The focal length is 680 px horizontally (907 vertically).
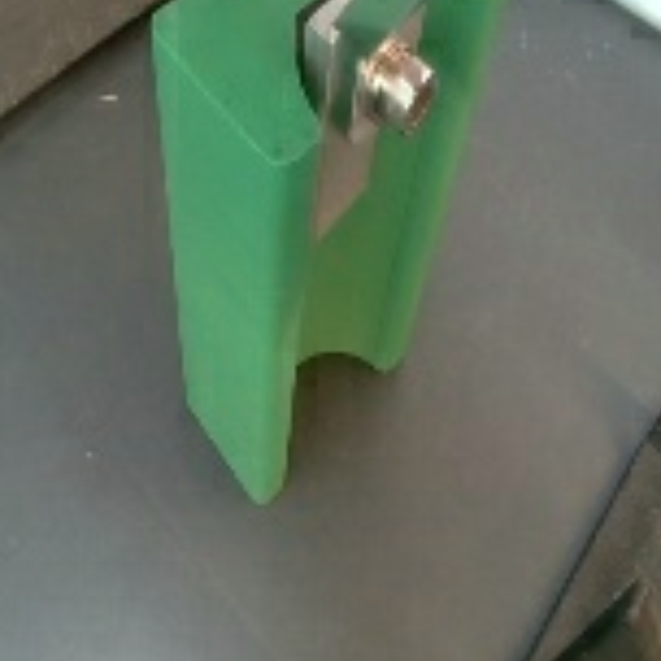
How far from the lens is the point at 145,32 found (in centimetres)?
26.2

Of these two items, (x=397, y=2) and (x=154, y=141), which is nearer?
(x=397, y=2)

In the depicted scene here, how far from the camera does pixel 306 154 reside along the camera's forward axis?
0.104 metres

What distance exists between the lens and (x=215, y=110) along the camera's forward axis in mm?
109

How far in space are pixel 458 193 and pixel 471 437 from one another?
70 millimetres

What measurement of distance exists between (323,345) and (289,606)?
0.052 metres

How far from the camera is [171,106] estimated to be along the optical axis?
0.120 meters

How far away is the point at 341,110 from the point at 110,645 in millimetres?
113

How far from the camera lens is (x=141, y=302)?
20.9 cm

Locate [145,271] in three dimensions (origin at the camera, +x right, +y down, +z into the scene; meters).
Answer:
(-0.060, -0.014, 0.214)

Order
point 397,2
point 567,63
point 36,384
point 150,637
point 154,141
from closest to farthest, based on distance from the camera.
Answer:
point 397,2 < point 150,637 < point 36,384 < point 154,141 < point 567,63

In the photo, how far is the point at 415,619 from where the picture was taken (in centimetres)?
17.8

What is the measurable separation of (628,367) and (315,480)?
0.323 feet

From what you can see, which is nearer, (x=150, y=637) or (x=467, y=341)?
(x=150, y=637)

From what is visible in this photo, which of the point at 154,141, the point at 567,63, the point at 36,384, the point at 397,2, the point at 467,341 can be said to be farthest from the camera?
the point at 567,63

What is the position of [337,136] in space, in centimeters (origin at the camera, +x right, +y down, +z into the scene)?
(0.1, -2.8, 12.9)

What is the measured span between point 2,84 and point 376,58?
165mm

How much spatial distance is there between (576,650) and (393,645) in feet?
0.196

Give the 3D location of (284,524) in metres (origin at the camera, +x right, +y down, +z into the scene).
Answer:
(-0.013, 0.039, 0.185)

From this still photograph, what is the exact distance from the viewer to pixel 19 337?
0.655 feet

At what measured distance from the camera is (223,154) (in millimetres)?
113

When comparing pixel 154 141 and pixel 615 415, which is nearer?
pixel 615 415

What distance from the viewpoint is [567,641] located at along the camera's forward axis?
0.173 metres
